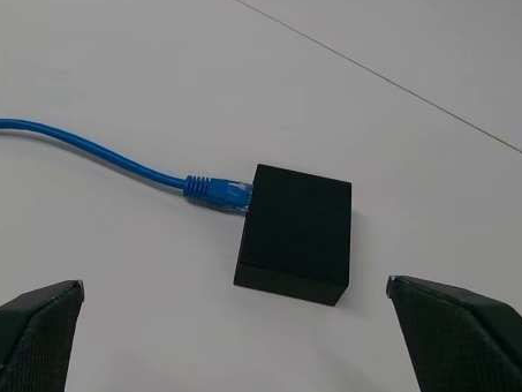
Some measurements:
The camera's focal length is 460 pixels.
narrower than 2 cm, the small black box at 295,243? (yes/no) No.
